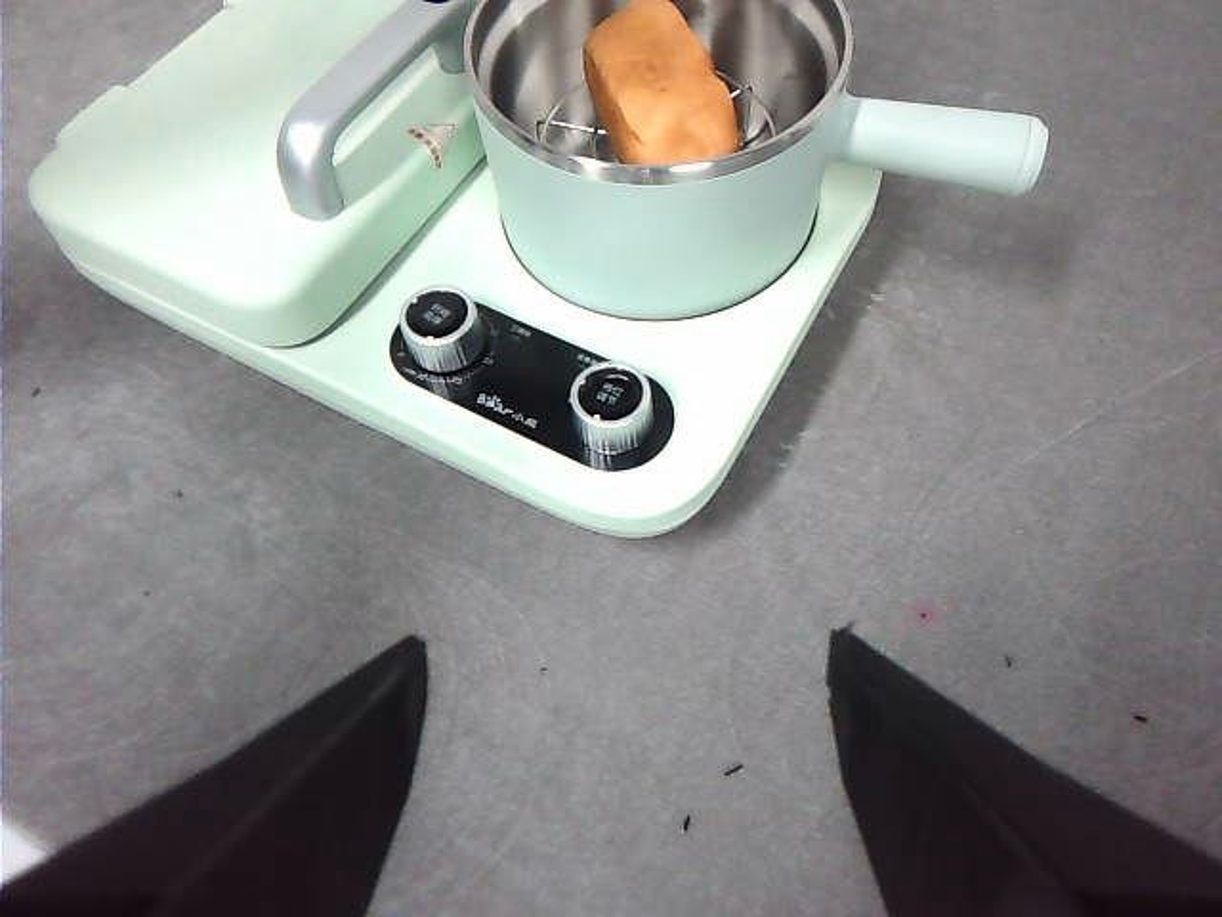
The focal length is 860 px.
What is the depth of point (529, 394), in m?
0.37
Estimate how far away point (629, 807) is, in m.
0.34
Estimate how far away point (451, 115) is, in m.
0.41
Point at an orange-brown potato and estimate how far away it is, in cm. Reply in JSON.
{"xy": [659, 86], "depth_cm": 34.6}
